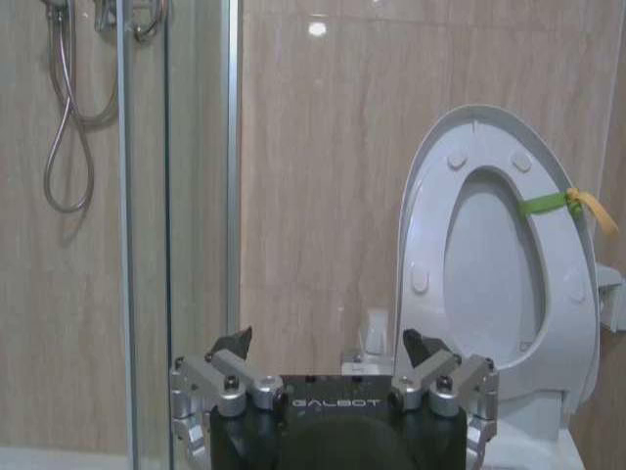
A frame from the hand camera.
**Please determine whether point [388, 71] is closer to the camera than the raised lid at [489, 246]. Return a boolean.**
false

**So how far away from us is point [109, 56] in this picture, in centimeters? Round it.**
93 cm

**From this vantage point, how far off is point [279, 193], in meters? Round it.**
0.96 m

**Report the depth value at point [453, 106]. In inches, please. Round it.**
36 in

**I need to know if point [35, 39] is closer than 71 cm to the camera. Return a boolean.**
false

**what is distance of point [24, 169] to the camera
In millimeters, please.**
961 mm

